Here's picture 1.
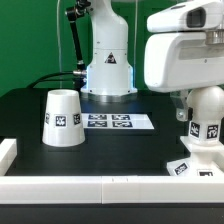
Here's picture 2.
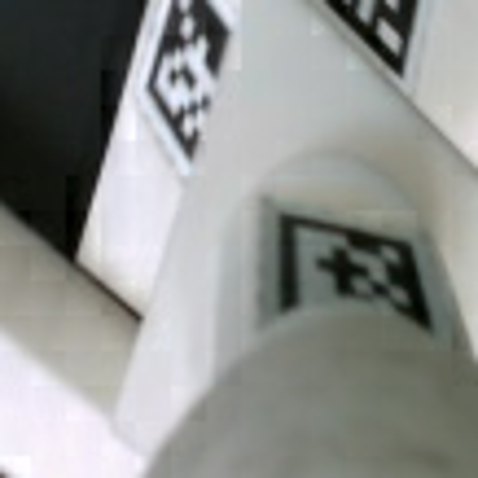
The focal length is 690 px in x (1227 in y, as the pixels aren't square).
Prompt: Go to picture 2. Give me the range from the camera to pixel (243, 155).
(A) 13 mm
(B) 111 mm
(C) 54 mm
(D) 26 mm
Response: (B)

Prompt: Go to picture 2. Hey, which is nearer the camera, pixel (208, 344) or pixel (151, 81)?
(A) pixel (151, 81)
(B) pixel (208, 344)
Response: (B)

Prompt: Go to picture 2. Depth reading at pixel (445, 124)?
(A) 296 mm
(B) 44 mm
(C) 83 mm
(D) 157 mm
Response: (D)

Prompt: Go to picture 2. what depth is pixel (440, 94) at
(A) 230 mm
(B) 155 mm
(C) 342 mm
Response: (B)

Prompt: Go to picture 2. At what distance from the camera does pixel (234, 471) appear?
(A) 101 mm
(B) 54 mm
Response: (B)

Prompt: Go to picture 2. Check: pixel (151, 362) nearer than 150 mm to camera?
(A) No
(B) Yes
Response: (B)

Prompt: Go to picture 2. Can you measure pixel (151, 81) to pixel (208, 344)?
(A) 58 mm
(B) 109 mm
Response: (A)

